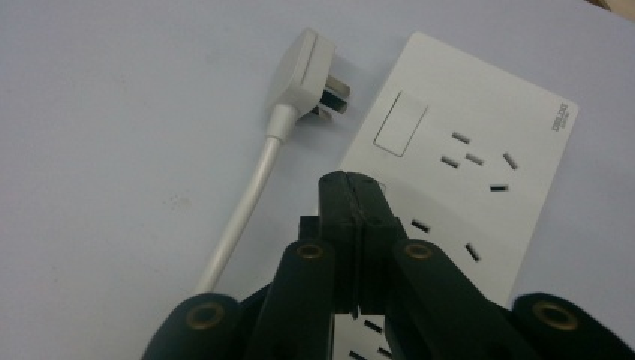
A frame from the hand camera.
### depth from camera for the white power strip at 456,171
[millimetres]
About 140 mm

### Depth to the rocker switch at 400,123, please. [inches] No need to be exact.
About 6 in

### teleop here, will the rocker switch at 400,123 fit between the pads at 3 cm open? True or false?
True

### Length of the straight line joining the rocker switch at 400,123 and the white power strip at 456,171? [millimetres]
About 32 mm

